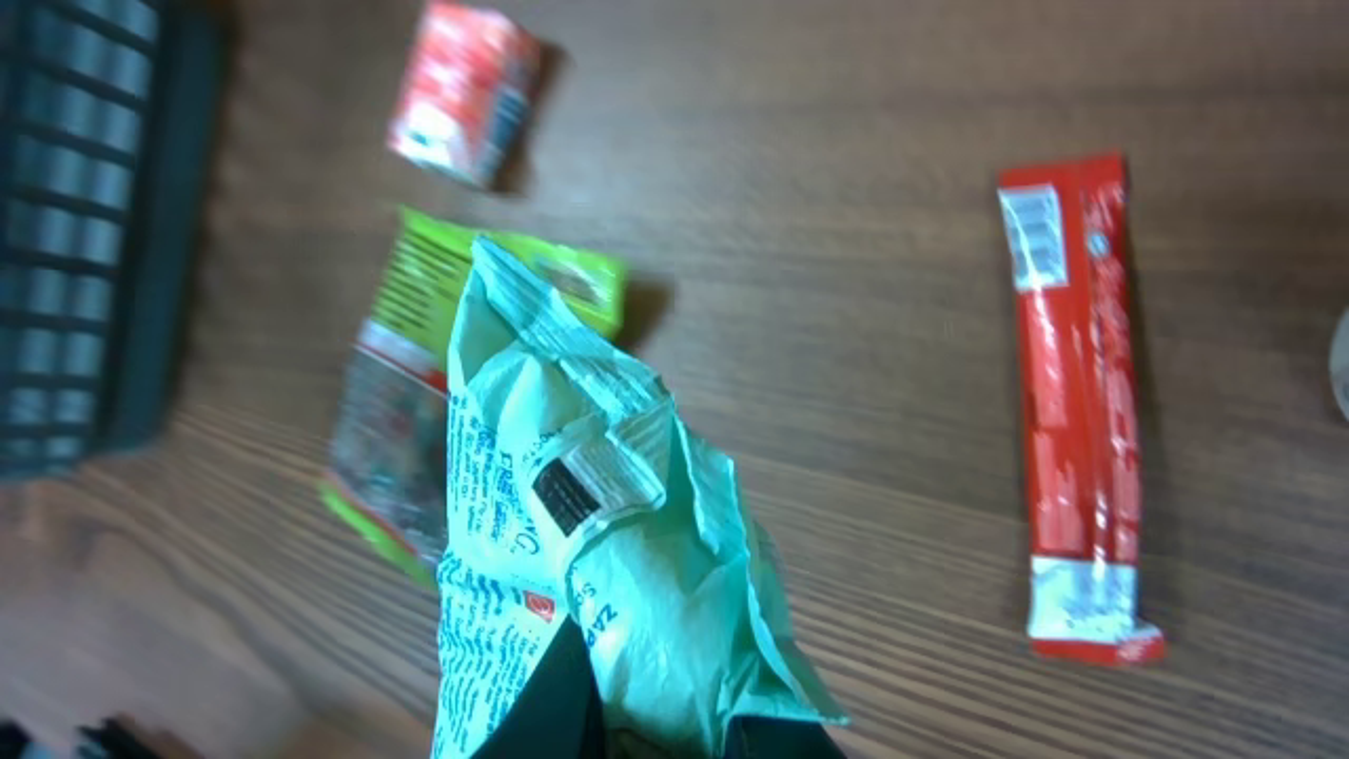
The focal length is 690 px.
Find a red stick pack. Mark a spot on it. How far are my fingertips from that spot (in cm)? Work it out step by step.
Where the fingertips would meet: at (666, 628), depth ~ 9.5 cm
Red stick pack: at (1061, 199), depth ~ 21.4 cm
Ahead = object depth - fingertip depth = 21.4 - 9.5 = 11.9 cm
Right of the fingertips ~ 12.4 cm
Down from the fingertips ~ -9.1 cm
Distance = sqrt(ahead**2 + right**2 + down**2) = sqrt(11.9**2 + 12.4**2 + (-9.1)**2) = 19.4 cm
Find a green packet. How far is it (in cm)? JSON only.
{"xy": [382, 485], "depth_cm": 31.8}
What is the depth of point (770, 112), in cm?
26.9
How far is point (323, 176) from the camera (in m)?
0.40
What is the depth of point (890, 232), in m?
0.24
